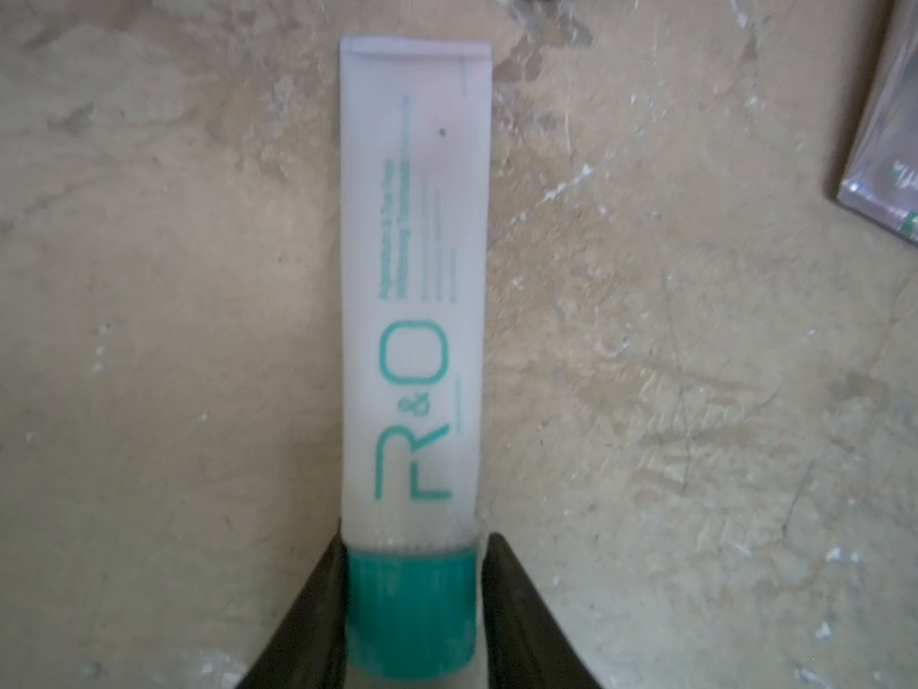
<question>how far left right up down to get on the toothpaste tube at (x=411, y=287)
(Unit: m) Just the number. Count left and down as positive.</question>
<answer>(0.003, -0.057)</answer>
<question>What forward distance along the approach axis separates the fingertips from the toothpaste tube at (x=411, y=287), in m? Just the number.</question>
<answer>0.024</answer>
